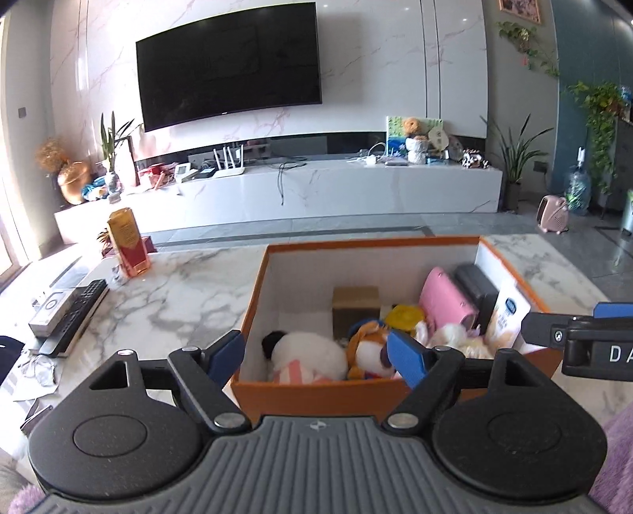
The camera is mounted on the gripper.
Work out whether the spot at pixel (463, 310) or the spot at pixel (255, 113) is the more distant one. The spot at pixel (255, 113)
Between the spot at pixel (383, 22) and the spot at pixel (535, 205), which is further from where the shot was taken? The spot at pixel (535, 205)
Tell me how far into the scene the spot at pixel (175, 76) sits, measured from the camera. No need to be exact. 5 ft
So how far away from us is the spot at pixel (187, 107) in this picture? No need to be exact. 5 ft
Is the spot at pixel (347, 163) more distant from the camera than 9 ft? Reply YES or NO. NO
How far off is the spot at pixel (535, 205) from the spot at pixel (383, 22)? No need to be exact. 6 ft
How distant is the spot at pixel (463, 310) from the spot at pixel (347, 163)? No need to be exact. 5 ft
